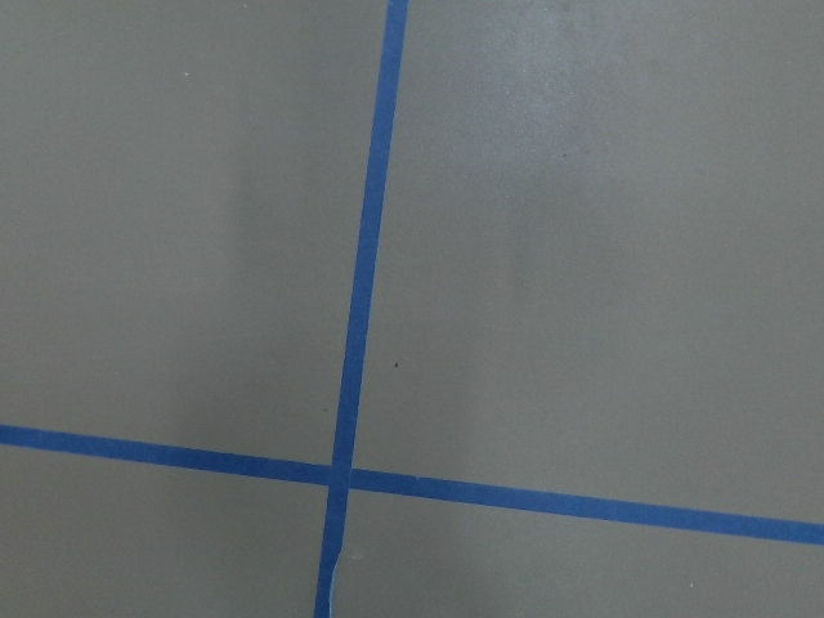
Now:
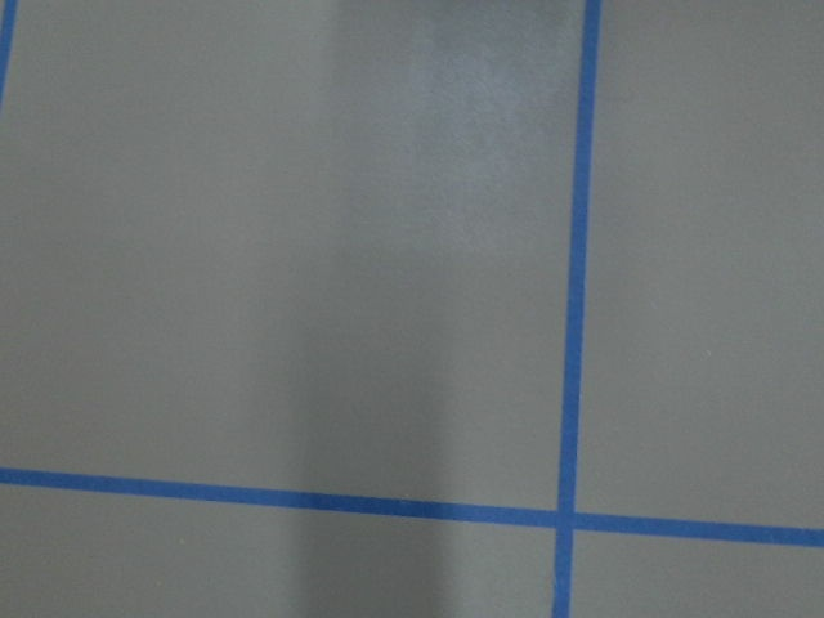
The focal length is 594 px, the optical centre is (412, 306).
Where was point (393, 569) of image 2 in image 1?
out of view
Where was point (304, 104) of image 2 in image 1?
out of view
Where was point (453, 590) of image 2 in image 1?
out of view
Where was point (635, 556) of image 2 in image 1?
out of view
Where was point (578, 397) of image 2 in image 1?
out of view
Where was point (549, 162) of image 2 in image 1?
out of view
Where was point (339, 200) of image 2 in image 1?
out of view
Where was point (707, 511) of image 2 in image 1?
out of view
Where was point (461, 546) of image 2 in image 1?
out of view
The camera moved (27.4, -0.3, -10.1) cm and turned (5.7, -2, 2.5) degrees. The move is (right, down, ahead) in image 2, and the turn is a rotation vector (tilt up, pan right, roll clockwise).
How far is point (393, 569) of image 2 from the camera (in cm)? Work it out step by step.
Match in image 1: out of view, so can't triangulate
Depth by eye ≈ 35.7 cm
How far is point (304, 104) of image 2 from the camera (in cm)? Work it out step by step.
Match in image 1: out of view, so can't triangulate
Depth by eye ≈ 39.8 cm
